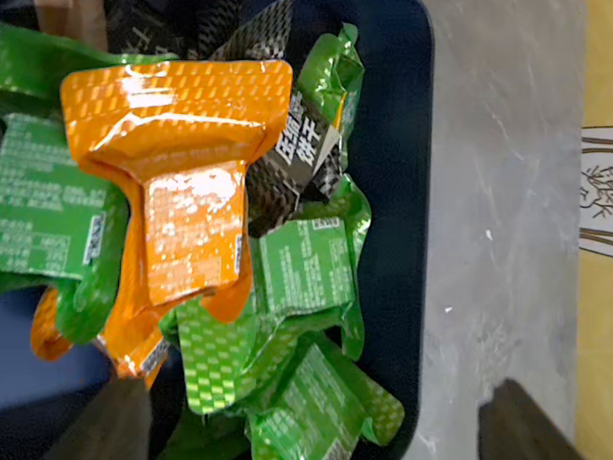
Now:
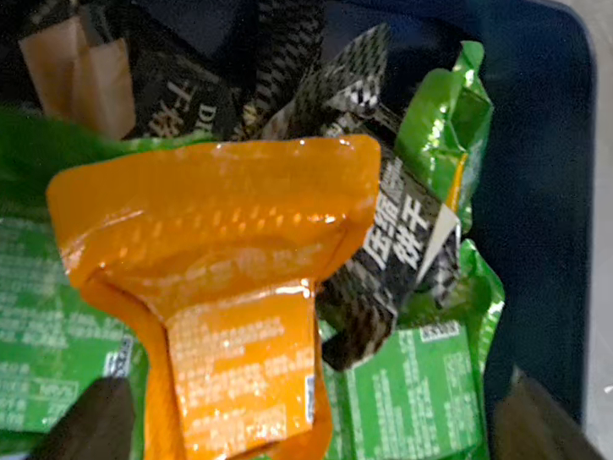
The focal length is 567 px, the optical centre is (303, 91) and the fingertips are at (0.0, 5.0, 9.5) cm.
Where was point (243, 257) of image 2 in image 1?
[194, 145]
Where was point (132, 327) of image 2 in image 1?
[117, 189]
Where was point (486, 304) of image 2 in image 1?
[358, 210]
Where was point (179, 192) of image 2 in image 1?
[151, 95]
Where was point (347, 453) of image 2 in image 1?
[261, 305]
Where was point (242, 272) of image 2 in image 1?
[193, 156]
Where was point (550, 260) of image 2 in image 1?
[402, 189]
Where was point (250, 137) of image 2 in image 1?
[201, 61]
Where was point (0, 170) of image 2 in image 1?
[14, 77]
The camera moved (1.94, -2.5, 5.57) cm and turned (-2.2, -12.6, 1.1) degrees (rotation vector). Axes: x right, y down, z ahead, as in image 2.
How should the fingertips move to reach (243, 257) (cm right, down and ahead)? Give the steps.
In image 1: (194, 145)
Lens distortion: small
Without the rotation = (194, 145) rotated by (2.2, 12.6, -1.1) degrees = (321, 123)
Shift in y = 123 - 257 = -134 px
Pixels from centre = 123 - 91 = 32 px
Depth = (focal length * move down - pixels from centre * move ahead) / shift = (567 * (-2.5) - 32 * 5.57) / (-134) = (-1417.5 - 178.24) / (-134) = -1595.74 / (-134) = 11.9 cm
Right of the camera: about -1.3 cm
Down from the camera: about 3.3 cm
Offset = (right, down, depth) - fingertips = (-1.3, 3.3, 11.9) - (0.0, 5.0, 9.5) = (-1.3, -1.7, 2.4) cm
Would the fingertips close on that exact spot? no
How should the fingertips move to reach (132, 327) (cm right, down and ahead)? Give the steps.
In image 1: (117, 189)
Lens distortion: small
Without the rotation = (117, 189) rotated by (2.2, 12.6, -1.1) degrees = (250, 165)
Shift in y = 165 - 327 = -162 px
Pixels from centre = 165 - 91 = 74 px
Depth = (focal length * move down - pixels from centre * move ahead) / shift = (567 * (-2.5) - 74 * 5.57) / (-162) = (-1417.5 - 412.18) / (-162) = -1829.68 / (-162) = 11.3 cm
Right of the camera: about -3.4 cm
Down from the camera: about 4.4 cm
Offset = (right, down, depth) - fingertips = (-3.4, 4.4, 11.3) - (0.0, 5.0, 9.5) = (-3.4, -0.6, 1.8) cm
Would the fingertips close on that exact spot? no
